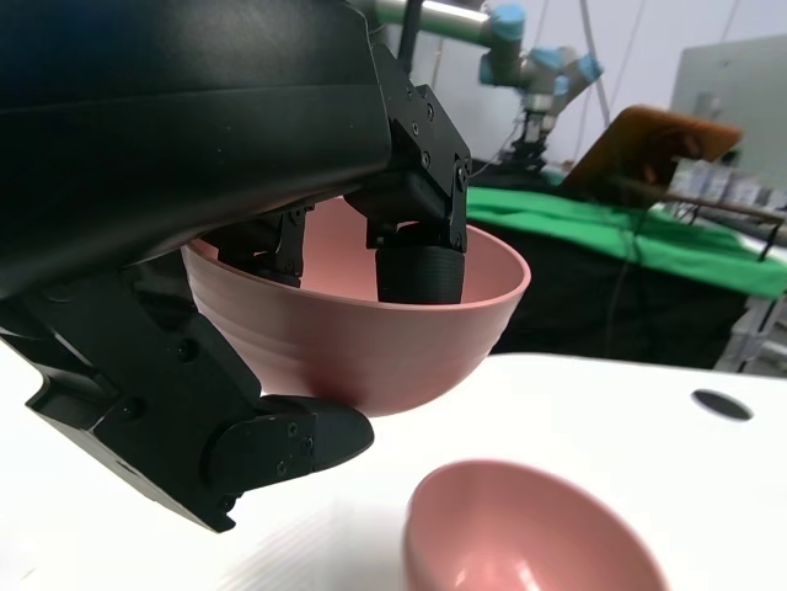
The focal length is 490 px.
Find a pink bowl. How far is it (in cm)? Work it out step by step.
Pixel: (493, 526)
Endpoints: (407, 525), (624, 525)
Size in pixels = 624 - 407 = 217 px
Physical size ≈ 11.1 cm
Distance = focal length * physical size / size in pixels = 490 * 11.1 / 217 = 25.1 cm
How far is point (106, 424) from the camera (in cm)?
7.4
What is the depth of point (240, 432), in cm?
9.4
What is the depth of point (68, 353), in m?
0.075
